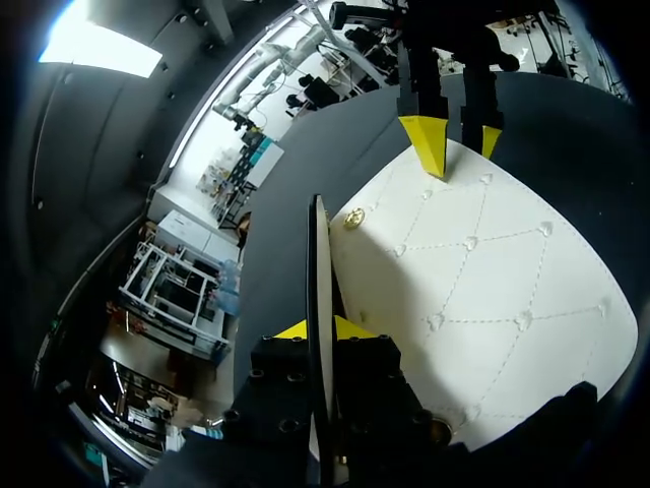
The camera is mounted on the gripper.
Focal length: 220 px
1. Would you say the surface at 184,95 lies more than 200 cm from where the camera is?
Yes.
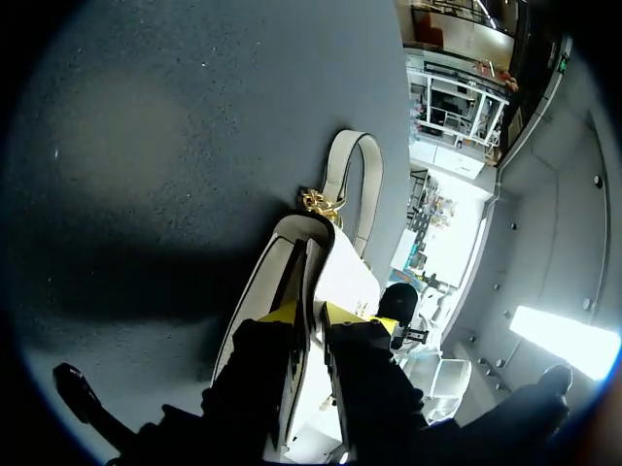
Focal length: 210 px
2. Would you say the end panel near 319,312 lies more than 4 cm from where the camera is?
Yes.
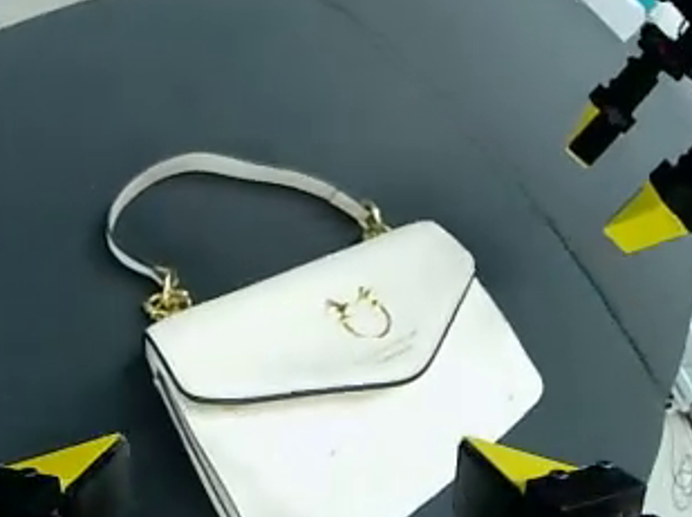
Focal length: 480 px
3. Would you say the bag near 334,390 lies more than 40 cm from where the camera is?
No.
